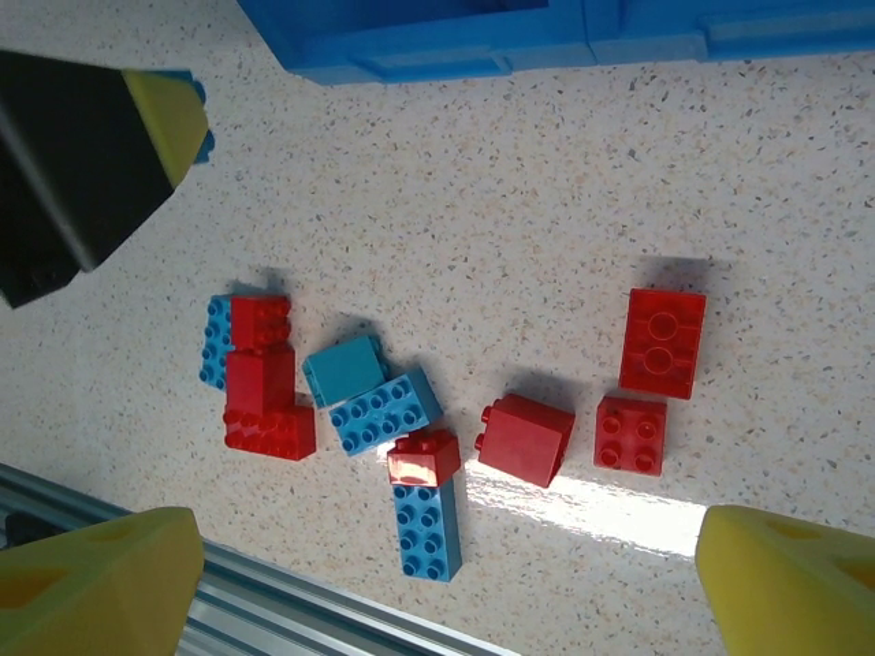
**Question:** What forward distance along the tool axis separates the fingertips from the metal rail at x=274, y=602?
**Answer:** approx. 205 mm

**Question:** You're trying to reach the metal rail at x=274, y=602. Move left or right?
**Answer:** left

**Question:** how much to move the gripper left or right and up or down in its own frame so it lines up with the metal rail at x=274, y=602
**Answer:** left 129 mm / down 293 mm

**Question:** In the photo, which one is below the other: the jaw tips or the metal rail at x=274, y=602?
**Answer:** the metal rail at x=274, y=602

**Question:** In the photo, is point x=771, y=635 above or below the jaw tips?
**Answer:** below

